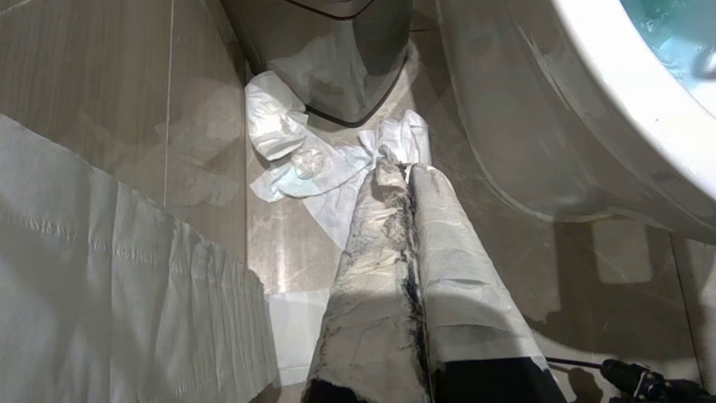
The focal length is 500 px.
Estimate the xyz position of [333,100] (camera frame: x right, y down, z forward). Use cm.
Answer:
(-3.4, -13.9, 68.4)

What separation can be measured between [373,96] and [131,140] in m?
0.378

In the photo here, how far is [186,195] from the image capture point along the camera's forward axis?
0.504 metres

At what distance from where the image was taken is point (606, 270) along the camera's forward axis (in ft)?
2.245

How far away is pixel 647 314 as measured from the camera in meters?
0.666

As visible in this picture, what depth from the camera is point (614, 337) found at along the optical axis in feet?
2.158

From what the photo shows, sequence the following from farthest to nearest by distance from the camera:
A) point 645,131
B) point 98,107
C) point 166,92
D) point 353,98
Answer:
point 353,98
point 166,92
point 98,107
point 645,131

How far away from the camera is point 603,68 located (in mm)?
246

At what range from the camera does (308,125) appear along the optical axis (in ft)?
2.465

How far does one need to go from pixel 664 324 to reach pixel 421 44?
21.38 inches

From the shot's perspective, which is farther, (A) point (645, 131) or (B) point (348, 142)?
(B) point (348, 142)

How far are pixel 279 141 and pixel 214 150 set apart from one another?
0.123 meters

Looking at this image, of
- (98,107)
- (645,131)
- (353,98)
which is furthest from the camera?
(353,98)

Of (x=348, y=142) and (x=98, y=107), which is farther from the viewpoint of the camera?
(x=348, y=142)

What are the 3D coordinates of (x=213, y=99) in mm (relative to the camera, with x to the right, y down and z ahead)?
(-177, -125, 608)

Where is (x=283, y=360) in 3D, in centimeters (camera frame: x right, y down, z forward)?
(-9.8, 20.9, 65.0)

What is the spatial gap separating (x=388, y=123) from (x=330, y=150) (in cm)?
9.5

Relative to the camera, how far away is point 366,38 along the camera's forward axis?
54.9cm

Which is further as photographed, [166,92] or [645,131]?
[166,92]

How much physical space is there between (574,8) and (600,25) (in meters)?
0.016

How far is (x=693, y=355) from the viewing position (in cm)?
64.9

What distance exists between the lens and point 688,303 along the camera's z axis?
670mm

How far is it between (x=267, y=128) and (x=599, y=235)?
0.498 m
